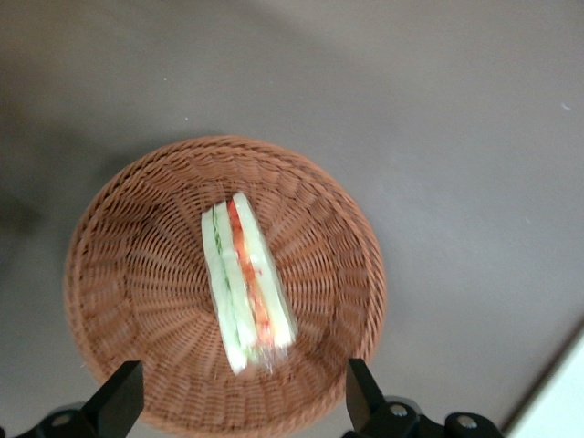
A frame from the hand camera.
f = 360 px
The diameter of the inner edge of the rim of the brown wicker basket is 26.8 cm.
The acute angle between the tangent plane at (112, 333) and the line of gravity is 36°.
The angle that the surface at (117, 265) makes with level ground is 57°.
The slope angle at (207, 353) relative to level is 3°.
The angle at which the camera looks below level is 83°.
